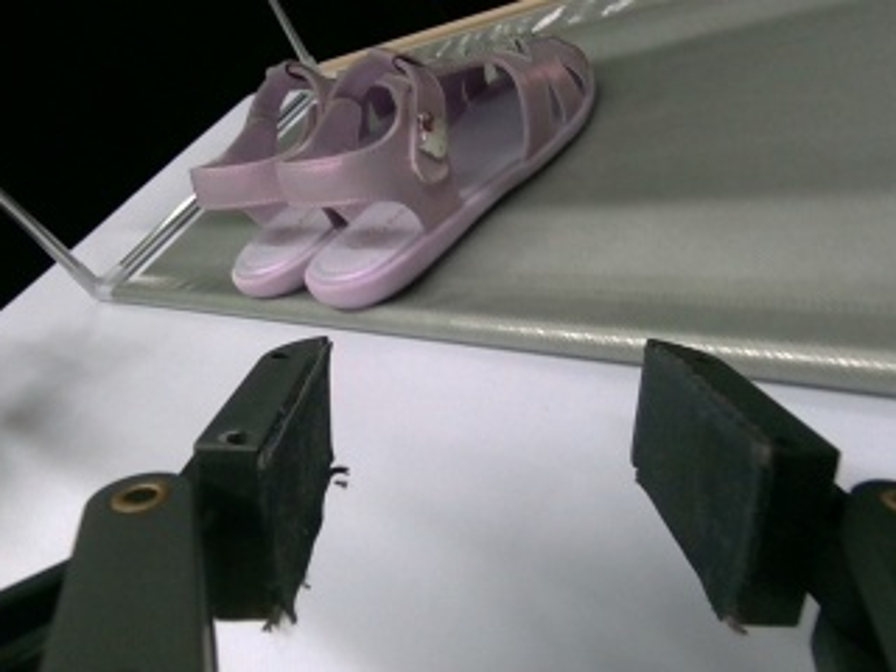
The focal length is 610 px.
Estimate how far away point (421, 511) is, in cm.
17.3
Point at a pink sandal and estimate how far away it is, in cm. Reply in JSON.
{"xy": [488, 107], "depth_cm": 30.2}
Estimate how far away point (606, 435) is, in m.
0.161
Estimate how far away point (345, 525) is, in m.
0.183
